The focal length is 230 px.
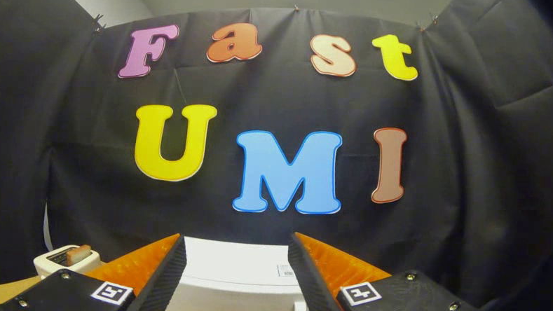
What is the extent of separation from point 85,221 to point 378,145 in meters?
1.136

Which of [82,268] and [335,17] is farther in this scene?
[335,17]

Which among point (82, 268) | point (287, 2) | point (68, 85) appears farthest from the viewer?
point (287, 2)

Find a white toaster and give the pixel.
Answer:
[65,260]

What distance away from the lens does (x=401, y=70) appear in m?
0.797

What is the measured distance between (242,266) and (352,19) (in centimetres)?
116.3

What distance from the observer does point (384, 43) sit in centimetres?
82.4

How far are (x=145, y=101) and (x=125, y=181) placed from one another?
349mm

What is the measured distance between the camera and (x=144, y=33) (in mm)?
776

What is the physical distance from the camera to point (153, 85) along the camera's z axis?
0.740 m

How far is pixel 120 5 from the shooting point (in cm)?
114.0

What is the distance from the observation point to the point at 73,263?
0.333 meters

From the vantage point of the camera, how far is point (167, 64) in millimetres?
760

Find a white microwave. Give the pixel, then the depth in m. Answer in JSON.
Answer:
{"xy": [237, 295], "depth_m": 0.329}

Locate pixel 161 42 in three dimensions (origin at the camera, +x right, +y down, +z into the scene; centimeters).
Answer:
(-47.4, -55.7, 77.6)

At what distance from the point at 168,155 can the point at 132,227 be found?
1.095ft

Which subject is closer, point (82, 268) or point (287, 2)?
point (82, 268)

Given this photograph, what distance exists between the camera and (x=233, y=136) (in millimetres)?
724

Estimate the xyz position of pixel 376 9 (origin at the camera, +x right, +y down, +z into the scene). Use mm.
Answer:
(986, -1481, 1527)
